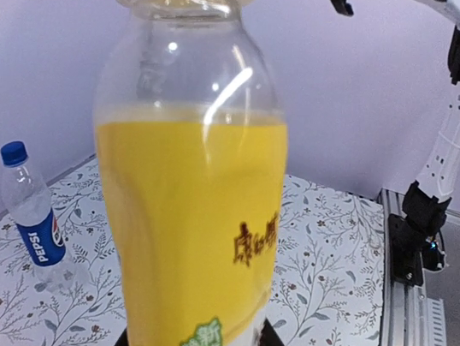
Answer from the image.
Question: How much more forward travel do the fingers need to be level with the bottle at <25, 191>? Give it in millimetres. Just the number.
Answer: 193

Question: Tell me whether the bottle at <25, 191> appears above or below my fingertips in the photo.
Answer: above

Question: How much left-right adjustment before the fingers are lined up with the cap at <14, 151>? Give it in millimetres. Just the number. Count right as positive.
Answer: -204

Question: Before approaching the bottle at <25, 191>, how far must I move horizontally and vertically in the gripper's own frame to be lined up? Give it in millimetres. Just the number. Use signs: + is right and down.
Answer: [-200, 64]

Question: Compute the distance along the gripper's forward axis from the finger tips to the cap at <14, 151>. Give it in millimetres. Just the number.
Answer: 196

